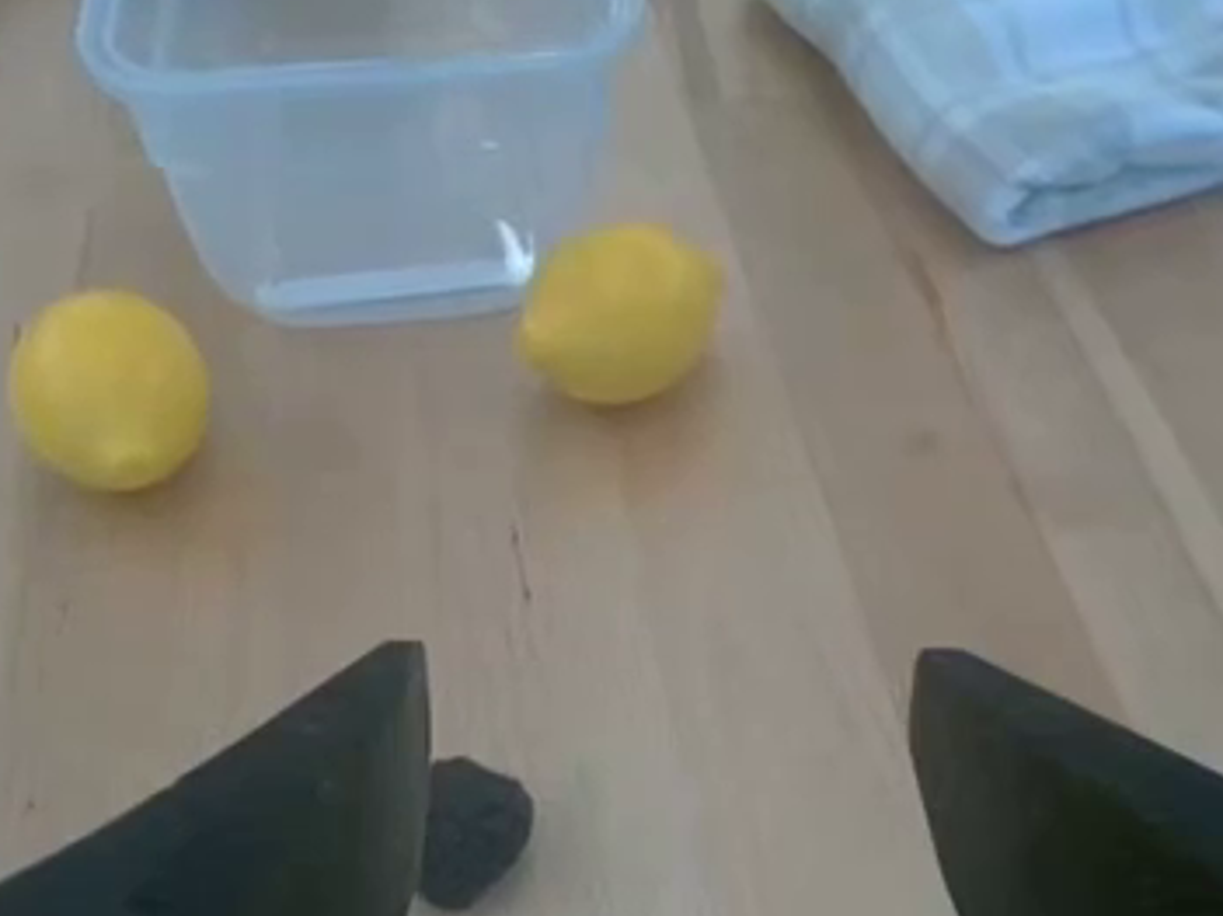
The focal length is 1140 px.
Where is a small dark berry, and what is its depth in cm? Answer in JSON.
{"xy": [479, 802], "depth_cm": 21.1}
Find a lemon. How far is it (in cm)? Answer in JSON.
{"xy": [109, 367], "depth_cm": 25.0}
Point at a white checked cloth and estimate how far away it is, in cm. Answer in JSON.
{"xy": [1099, 60], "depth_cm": 32.2}
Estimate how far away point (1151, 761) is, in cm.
8.0
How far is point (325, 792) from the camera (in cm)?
8.2
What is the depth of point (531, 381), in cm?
29.5
